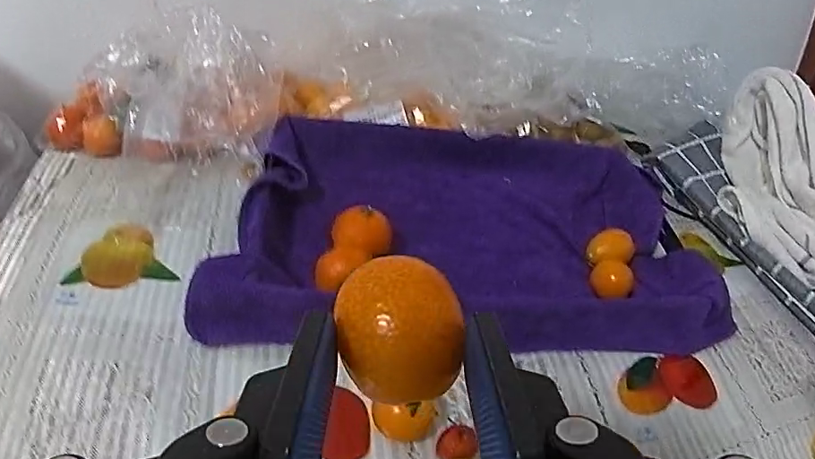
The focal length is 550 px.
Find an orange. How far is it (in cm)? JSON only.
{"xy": [395, 311], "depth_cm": 11.7}
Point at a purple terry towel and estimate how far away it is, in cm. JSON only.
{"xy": [504, 214], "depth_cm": 45.9}
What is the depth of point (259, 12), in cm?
53.8
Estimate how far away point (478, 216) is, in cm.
45.2
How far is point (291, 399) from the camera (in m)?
0.082
